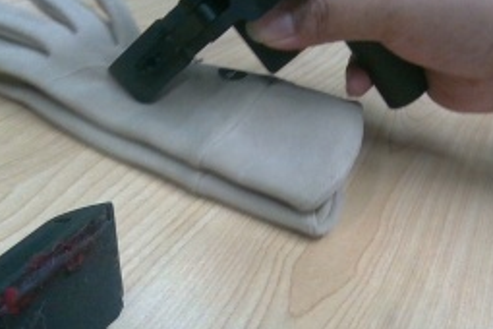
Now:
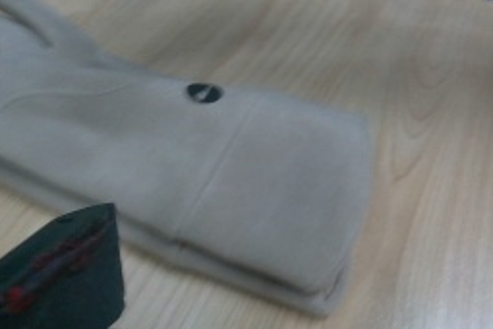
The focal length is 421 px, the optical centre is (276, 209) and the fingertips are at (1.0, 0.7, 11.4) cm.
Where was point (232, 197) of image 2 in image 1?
[248, 140]
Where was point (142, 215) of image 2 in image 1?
[173, 148]
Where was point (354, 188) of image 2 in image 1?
[347, 142]
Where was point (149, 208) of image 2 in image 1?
[180, 143]
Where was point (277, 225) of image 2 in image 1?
[283, 160]
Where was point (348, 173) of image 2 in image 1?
[342, 130]
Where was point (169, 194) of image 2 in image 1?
[197, 136]
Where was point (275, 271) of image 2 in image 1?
[278, 190]
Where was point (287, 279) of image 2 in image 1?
[287, 197]
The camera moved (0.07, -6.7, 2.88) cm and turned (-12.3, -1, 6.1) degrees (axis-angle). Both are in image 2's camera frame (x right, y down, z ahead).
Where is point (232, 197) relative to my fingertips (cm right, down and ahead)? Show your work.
Same point in image 1: (248, 140)
Lens distortion: small
Corrected for the turn = (248, 140) rotated by (12.3, 1, -6.1) degrees = (241, 46)
Parallax in y = 46 - 197 = -151 px
Pixels from centre = 46 - 209 = -163 px
Depth = (focal length × move down - pixels from centre × move ahead) / parallax = (421 × (-6.7) - (-163) × 2.88) / (-151) = (-2820.7 - (-469.44)) / (-151) = -2351.26 / (-151) = 15.6 cm
Right of the camera = (x - centre x) × depth / focal length = (232 - 276) × 15.6 / 421 = -1.6 cm
Down from the camera = (y - centre y) × depth / focal length = (197 - 209) × 15.6 / 421 = -0.4 cm
Offset = (right, down, depth) - fingertips = (-1.6, -0.4, 15.6) - (1.0, 0.7, 11.4) = (-2.6, -1.1, 4.2) cm
Is that point where the fingertips would close? no
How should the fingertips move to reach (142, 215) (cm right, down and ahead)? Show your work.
Same point in image 1: (173, 148)
Lens distortion: small
Corrected for the turn = (173, 148) rotated by (12.3, 1, -6.1) degrees = (164, 64)
Parallax in y = 64 - 215 = -151 px
Pixels from centre = 64 - 209 = -145 px
Depth = (focal length × move down - pixels from centre × move ahead) / parallax = (421 × (-6.7) - (-145) × 2.88) / (-151) = (-2820.7 - (-417.6)) / (-151) = -2403.1 / (-151) = 15.9 cm
Right of the camera = (x - centre x) × depth / focal length = (142 - 276) × 15.9 / 421 = -5.1 cm
Down from the camera = (y - centre y) × depth / focal length = (215 - 209) × 15.9 / 421 = 0.2 cm
Offset = (right, down, depth) - fingertips = (-5.1, 0.2, 15.9) - (1.0, 0.7, 11.4) = (-6.1, -0.5, 4.5) cm
Is that point where the fingertips would close? no
